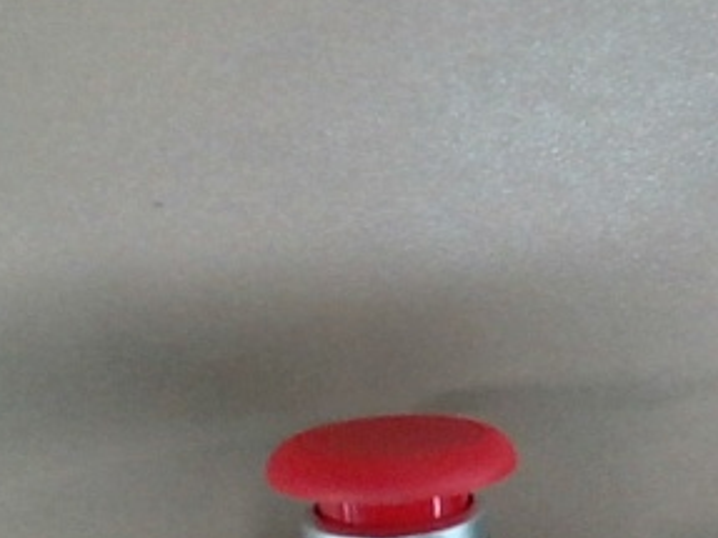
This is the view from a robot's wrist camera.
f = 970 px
Q1. What distance separates pixel (616, 16) from the camera? In inches, please. Answer in JSON.
A1. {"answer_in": 6.9}

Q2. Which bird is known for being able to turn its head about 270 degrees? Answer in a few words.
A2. The owl

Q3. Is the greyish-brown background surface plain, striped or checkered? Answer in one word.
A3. Plain

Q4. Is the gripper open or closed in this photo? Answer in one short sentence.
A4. No gripper can be seen in this photo, so its state can't be told.

Q5. Estimate the true distance between pixel (96, 36) and the red button at (394, 526). In inches, please. Answer in JSON.
A5. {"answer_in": 4.0}

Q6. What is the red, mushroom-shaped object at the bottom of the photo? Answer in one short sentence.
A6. It is a red push button with a wide, rounded top.

Q7. The red button at (394, 526) — depth? In inches, please. Answer in JSON.
A7. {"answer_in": 5.6}

